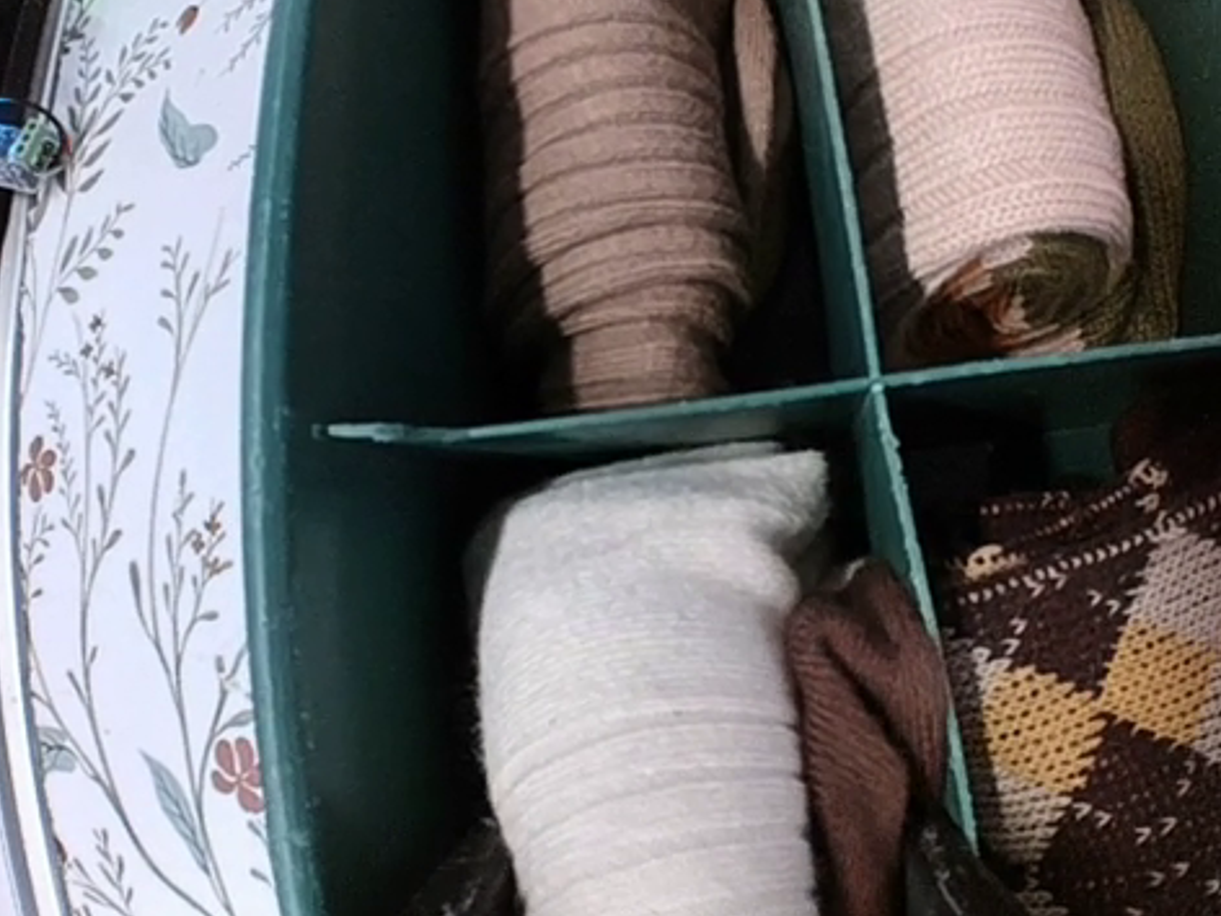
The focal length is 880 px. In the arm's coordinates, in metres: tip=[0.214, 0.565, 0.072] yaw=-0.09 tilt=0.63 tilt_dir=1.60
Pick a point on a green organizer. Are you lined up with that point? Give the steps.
Green organizer: at (378, 322)
Going straight down, the gripper lands at: (709, 858)
Gap right in the picture: about -0.036 m
Gap up in the picture: about 0.063 m
Picture right, in the arm's axes = (cos(yaw), sin(yaw)) = (cos(-0.09), sin(-0.09)) = (0.996, -0.090)
Picture up, in the arm's axes = (-sin(yaw), cos(yaw)) = (0.090, 0.996)
Move = gap right * picture right + gap up * picture up = -0.036 * (0.996, -0.090) + 0.063 * (0.090, 0.996) = (-0.030, 0.066) m
Target = tip + move = (0.214, 0.565) + (-0.030, 0.066) = (0.184, 0.631) m
Length of the move = sqrt((-0.030)^2 + 0.066^2) = 0.072 m
Lined up (within 0.02 m)? 0.072 >= 0.02, so no
